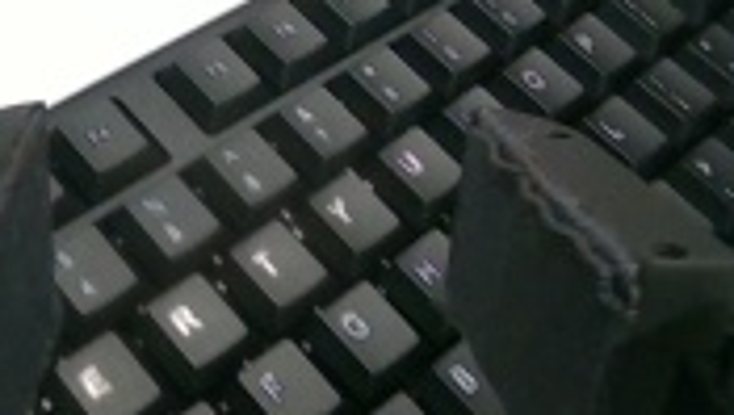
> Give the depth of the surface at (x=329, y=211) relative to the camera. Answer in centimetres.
That's 17.2 centimeters.
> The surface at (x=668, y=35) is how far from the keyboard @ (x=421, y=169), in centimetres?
7.5 centimeters or so.
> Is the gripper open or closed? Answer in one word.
Open
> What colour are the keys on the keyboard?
Black or dark grey
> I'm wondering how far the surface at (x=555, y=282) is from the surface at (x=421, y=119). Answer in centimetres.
Around 10.4 centimeters.
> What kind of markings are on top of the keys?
Pale letters and symbols
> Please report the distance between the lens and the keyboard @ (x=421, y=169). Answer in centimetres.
I'd estimate 18.3 centimeters.
